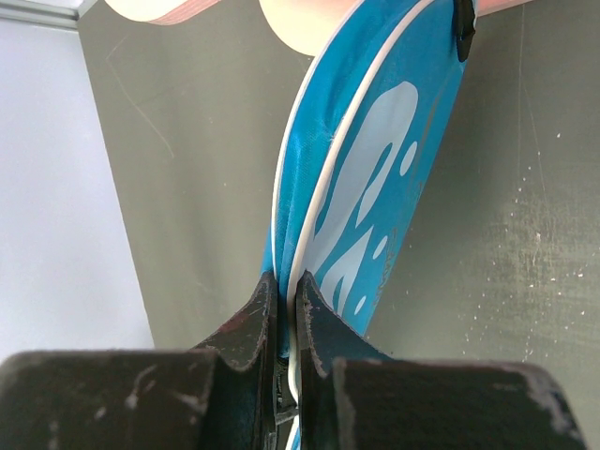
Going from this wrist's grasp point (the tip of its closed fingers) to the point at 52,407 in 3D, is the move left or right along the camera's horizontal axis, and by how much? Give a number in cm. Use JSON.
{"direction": "left", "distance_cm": 1.7}

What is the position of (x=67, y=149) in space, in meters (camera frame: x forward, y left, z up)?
(0.707, 0.453, 0.153)

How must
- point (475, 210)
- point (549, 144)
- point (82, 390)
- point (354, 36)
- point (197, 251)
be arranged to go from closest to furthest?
point (82, 390) → point (354, 36) → point (549, 144) → point (475, 210) → point (197, 251)

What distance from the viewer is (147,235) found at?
2.254 ft

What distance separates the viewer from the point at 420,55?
0.492 feet

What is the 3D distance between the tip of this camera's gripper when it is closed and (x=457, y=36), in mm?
139

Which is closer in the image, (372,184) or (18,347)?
(372,184)

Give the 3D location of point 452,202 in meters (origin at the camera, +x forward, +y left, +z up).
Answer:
(0.310, -0.129, 0.021)

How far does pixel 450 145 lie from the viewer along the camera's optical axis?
0.983ft

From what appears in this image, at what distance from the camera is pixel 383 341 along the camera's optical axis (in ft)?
1.286

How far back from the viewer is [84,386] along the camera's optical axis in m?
0.032

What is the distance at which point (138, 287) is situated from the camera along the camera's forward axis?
81.9 cm

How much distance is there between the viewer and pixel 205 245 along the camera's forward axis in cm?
56.6

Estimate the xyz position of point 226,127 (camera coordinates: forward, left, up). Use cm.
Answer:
(47.0, 9.4, 13.0)

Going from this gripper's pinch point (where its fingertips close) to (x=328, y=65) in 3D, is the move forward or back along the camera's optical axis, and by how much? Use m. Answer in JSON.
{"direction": "back", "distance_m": 0.027}

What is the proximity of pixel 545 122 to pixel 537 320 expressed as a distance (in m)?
0.152

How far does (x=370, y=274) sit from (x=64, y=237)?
70.9 centimetres

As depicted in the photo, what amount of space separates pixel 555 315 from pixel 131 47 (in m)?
0.648

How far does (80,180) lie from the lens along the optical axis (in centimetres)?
72.6

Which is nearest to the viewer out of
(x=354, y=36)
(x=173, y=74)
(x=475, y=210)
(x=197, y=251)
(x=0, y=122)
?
(x=354, y=36)

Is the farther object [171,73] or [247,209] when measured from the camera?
[171,73]

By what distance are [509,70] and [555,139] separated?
2.30 inches

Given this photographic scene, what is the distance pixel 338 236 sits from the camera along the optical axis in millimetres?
147

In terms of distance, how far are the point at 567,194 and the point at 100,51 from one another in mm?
722

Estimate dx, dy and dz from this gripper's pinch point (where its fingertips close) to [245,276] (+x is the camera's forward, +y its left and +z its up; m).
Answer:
(0.372, 0.074, -0.048)
